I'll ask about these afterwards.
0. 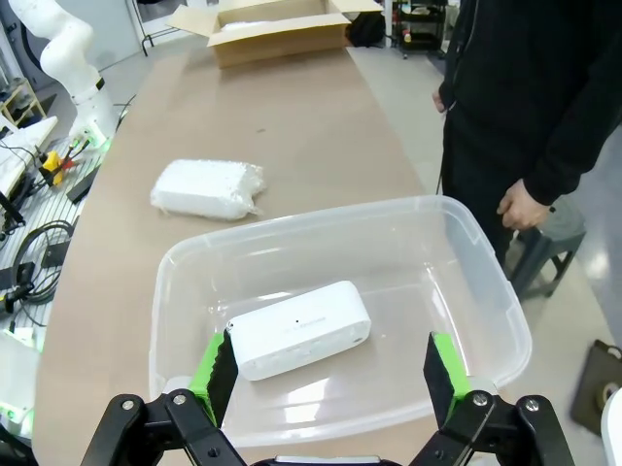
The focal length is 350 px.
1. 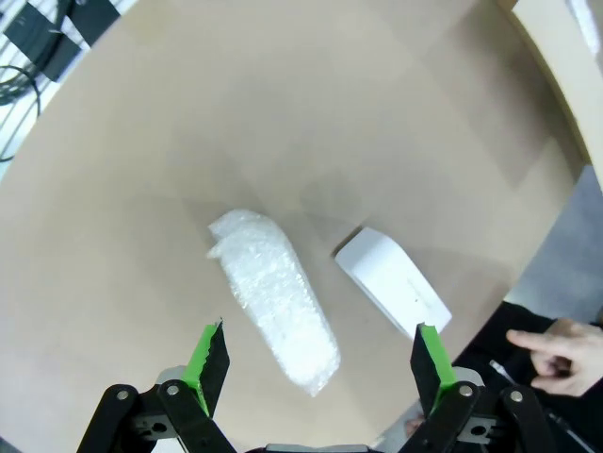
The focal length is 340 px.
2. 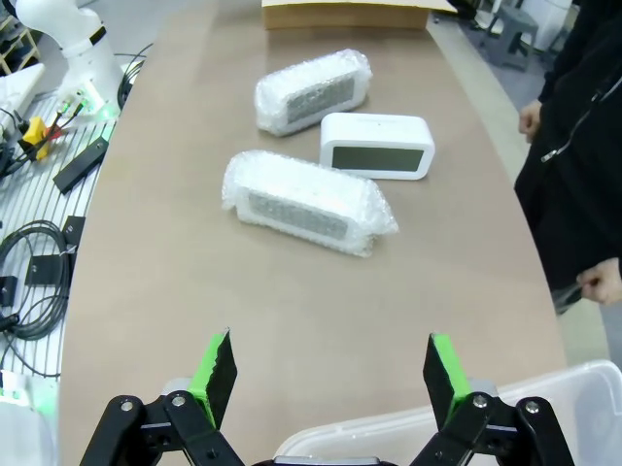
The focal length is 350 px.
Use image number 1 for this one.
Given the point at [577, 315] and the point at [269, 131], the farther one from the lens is the point at [577, 315].
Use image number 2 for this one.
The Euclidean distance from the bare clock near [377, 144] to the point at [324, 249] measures 5 inches.
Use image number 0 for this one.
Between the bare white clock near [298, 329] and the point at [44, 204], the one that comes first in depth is the bare white clock near [298, 329].
